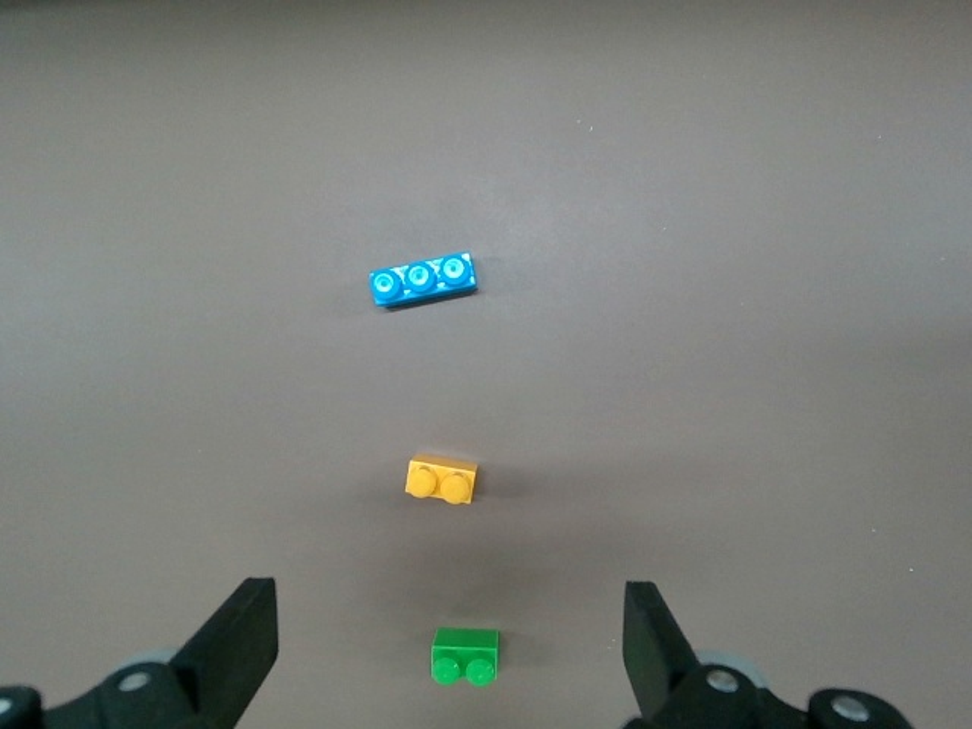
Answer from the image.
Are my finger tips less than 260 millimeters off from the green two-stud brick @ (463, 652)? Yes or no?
no
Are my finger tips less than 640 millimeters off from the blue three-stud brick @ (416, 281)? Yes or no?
yes
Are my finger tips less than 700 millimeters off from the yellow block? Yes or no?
yes
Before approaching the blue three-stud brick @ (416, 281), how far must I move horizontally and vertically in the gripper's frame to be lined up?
57 millimeters to the left; 110 millimeters up
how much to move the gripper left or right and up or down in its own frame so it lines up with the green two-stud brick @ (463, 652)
16 millimeters to the left; 237 millimeters down
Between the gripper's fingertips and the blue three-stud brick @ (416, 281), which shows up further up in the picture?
the blue three-stud brick @ (416, 281)
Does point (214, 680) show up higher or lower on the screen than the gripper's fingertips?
lower
